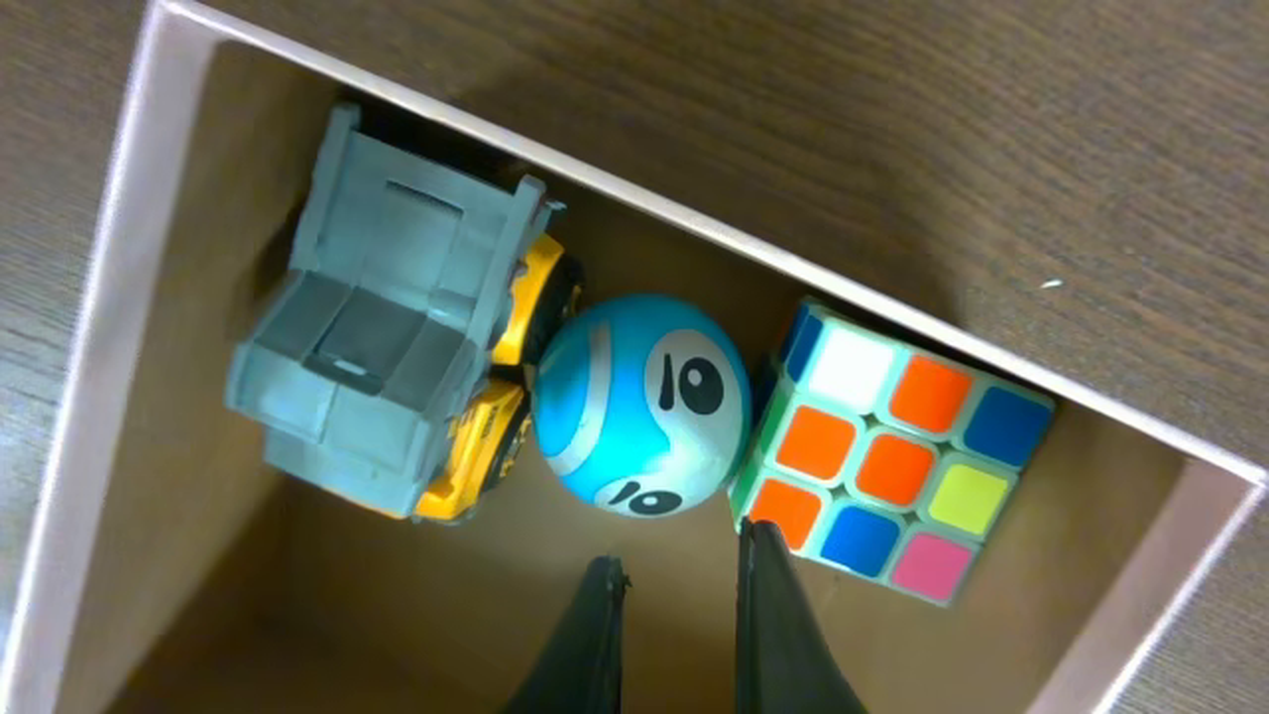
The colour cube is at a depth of 14.9 cm.
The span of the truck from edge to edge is 6.3 cm.
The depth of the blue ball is 14.9 cm.
